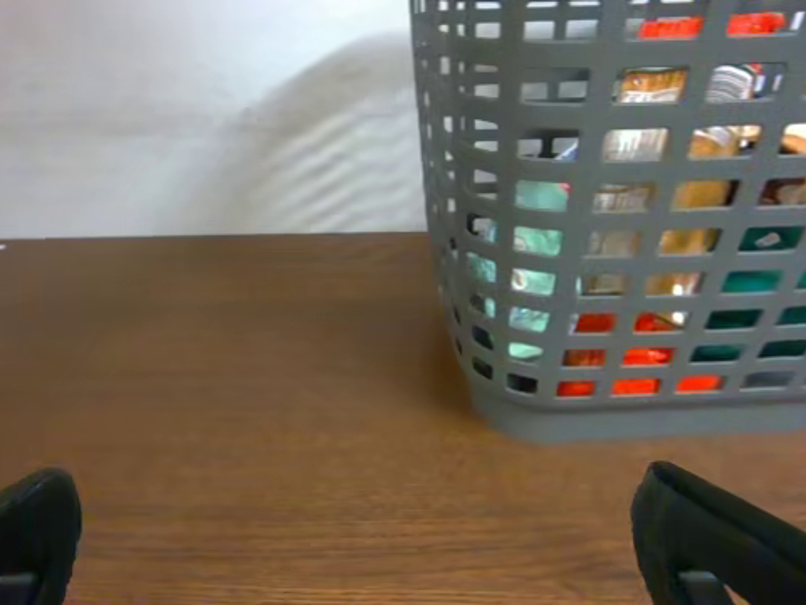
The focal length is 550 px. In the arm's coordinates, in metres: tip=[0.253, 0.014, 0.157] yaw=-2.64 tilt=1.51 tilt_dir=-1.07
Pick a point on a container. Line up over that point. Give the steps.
Container: pixel (704, 412)
Going straight down, the gripper lands: below the image
Gap right in the image ≈ 0.199 m
Gap up in the image ≈ 0.184 m
Image right, in the arm's axes = (cos(yaw), sin(yaw)) = (cos(-2.64), sin(-2.64)) = (-0.877, -0.481)
Image up, in the arm's axes = (-sin(yaw), cos(yaw)) = (0.481, -0.877)
Move = gap right × image right + gap up × image up = 0.199 × (-0.877, -0.481) + 0.184 × (0.481, -0.877) = (-0.086, -0.257) m
Goal = tip + move = (0.253, 0.014) + (-0.086, -0.257) = (0.167, -0.243) m
Distance to move = √((-0.086)² + (-0.257)²) = 0.271 m
Already lined up (within 0.02 m)? 0.271 ≥ 0.02, so no
